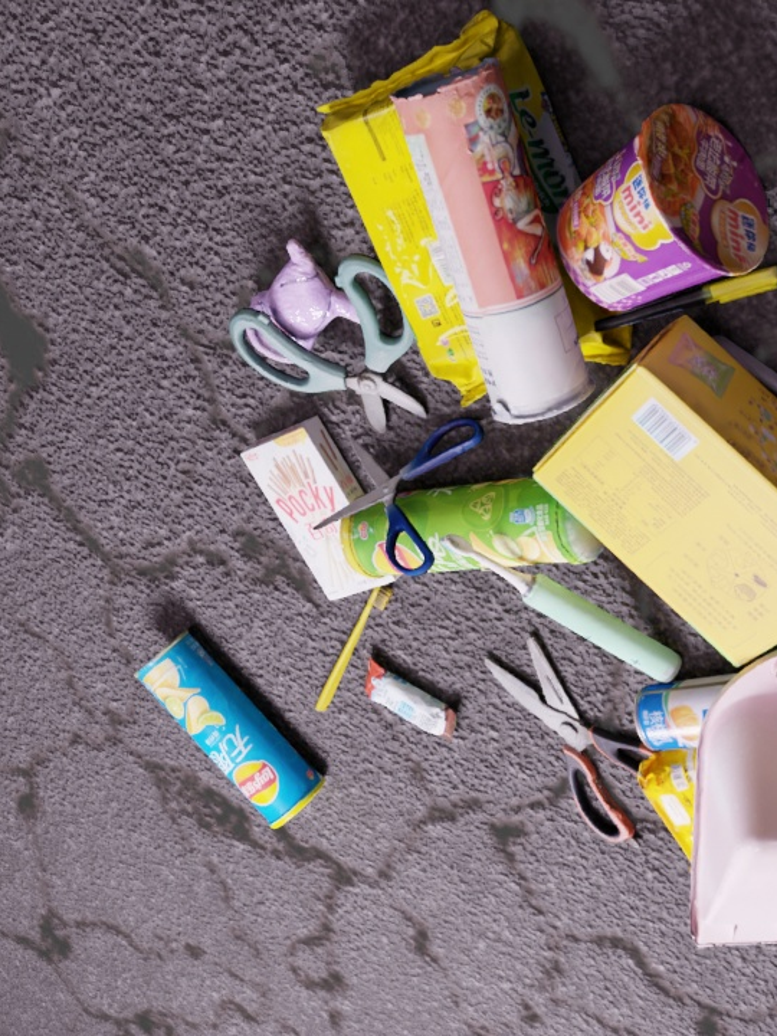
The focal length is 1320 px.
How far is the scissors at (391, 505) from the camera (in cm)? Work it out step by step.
Edge pixels: (318, 530), (460, 418)
Physical size across the view ≈ 14.3 cm
Apparent size = √((460 − 318)² + (530 − 418)²) = 181 px
Distance = focal length × physical size ÷ apparent size = 1320 × 14.3 ÷ 181 = 104.3 cm
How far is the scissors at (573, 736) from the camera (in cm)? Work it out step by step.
Edge pixels: (491, 654), (610, 841)
Physical size across the view ≈ 19.2 cm
Apparent size = √((610 − 491)² + (841 − 654)²) = 222 px
Distance = focal length × physical size ÷ apparent size = 1320 × 19.2 ÷ 222 = 114.2 cm
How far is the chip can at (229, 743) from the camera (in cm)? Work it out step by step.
Edge pixels: (161, 652), (303, 808)
Physical size across the view ≈ 21.3 cm
Apparent size = √((303 − 161)² + (808 − 652)²) = 211 px
Distance = focal length × physical size ÷ apparent size = 1320 × 21.3 ÷ 211 = 133.3 cm
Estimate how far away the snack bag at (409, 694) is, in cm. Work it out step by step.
Edge pixels: (366, 676), (454, 730)
Physical size across the view ≈ 9.5 cm
Apparent size = √((454 − 366)² + (730 − 676)²) = 103 px
Distance = focal length × physical size ÷ apparent size = 1320 × 9.5 ÷ 103 = 121.7 cm
